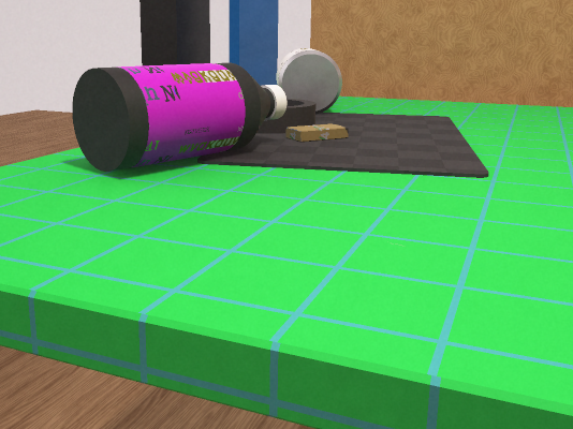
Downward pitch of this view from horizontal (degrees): 16
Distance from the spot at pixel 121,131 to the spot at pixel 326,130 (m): 0.216
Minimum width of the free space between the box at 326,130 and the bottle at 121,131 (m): 0.022
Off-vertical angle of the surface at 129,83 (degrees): 48
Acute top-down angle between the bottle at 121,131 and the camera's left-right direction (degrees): 49
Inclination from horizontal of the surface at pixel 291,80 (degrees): 90
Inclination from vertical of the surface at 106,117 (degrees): 0
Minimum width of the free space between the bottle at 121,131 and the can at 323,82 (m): 0.176
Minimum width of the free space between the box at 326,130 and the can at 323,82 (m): 0.140
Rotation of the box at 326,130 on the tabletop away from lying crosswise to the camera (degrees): 30
